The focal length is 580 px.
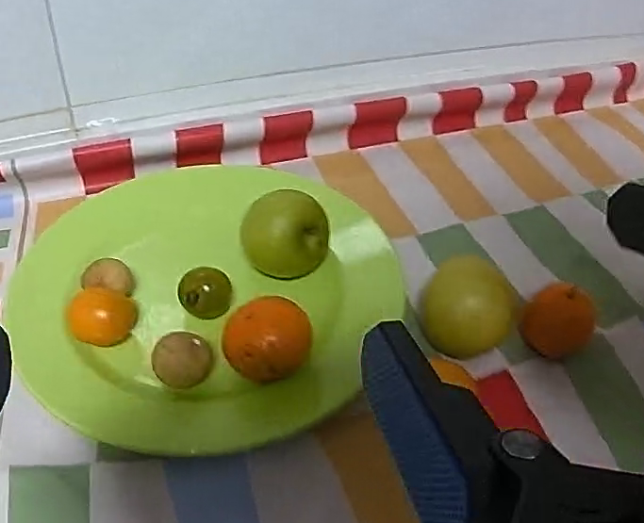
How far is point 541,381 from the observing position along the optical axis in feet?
0.94

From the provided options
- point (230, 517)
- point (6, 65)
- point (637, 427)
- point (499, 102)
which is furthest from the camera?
point (499, 102)

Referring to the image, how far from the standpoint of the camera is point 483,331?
27.5cm

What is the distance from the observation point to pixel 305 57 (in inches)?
16.28

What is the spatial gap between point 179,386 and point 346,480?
90mm

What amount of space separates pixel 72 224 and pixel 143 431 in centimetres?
16.4

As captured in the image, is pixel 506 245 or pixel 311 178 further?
pixel 311 178

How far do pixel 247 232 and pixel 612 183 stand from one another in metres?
0.30

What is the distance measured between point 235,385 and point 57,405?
0.279 feet

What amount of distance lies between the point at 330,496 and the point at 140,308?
5.86 inches

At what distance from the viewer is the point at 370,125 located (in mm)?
445

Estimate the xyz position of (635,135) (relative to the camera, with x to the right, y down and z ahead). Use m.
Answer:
(0.301, -0.103, 0.480)

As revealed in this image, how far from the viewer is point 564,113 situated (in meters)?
0.51

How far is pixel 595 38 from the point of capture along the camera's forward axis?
0.50 meters

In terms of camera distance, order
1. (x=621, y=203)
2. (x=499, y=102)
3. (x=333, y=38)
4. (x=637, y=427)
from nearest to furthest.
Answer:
1. (x=621, y=203)
2. (x=637, y=427)
3. (x=333, y=38)
4. (x=499, y=102)

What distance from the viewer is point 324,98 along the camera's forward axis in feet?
1.39

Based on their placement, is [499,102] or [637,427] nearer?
[637,427]

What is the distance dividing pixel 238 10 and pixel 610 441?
1.161 ft

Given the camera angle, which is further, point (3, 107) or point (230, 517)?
point (3, 107)

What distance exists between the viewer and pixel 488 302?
0.902ft

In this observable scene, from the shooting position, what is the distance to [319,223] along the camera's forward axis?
32.0 centimetres

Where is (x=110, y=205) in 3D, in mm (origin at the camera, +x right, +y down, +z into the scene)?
(-138, -35, 360)

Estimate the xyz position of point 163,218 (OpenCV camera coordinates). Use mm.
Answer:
(-102, -28, 364)
